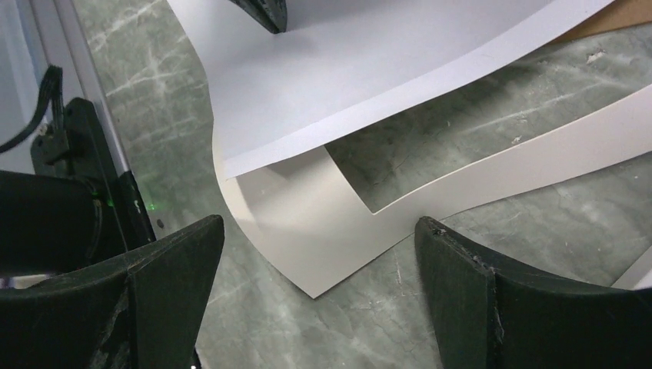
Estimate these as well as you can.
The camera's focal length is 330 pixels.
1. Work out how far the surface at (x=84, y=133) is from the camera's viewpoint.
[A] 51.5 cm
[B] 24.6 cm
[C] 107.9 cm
B
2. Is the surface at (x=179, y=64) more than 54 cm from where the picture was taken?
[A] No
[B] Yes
A
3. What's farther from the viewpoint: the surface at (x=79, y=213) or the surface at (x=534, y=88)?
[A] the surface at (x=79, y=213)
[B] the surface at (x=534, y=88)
A
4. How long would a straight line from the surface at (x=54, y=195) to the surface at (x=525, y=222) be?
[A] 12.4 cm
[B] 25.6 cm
B
